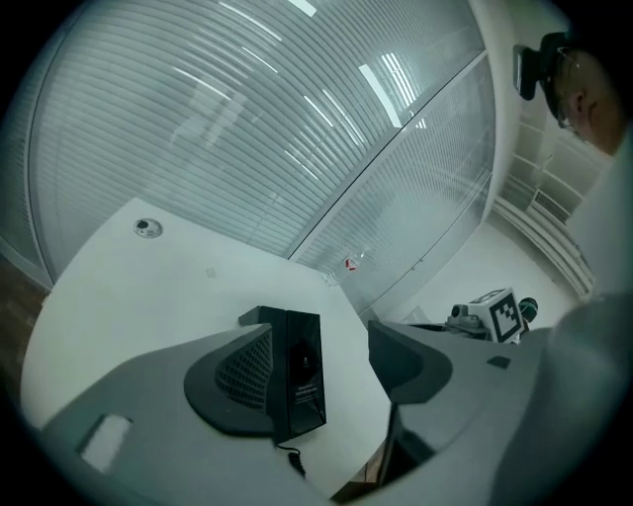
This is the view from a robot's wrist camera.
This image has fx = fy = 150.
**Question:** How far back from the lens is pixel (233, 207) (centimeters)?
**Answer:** ~40.2cm

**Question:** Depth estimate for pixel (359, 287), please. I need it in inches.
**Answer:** ~41.4in

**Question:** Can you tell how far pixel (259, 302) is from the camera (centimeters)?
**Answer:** ~33.0cm

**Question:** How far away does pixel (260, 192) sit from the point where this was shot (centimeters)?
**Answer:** ~40.9cm

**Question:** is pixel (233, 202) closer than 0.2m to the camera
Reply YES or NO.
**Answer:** NO

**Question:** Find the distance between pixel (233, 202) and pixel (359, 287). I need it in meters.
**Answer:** ~0.946m

